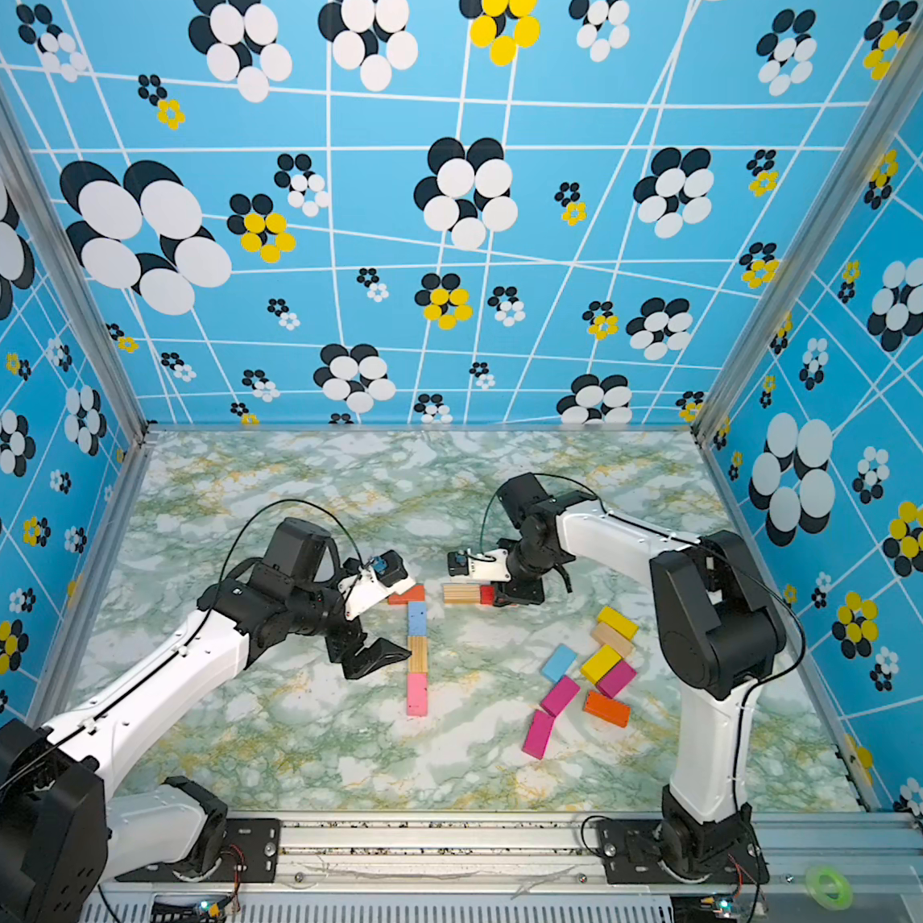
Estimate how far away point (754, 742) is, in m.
0.840
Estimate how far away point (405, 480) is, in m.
1.146
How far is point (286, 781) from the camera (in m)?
0.809
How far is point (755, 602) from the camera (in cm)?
54.4
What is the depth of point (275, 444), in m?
1.205
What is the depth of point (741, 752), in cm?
60.1
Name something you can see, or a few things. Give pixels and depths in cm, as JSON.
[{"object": "pink block", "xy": [416, 685], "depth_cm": 88.5}, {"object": "natural wood block", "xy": [603, 635], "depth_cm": 93.3}, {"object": "orange block", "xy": [594, 702], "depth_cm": 87.9}]
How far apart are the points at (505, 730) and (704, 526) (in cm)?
53.7
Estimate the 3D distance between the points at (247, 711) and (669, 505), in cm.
82.2
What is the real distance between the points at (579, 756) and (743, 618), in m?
0.385
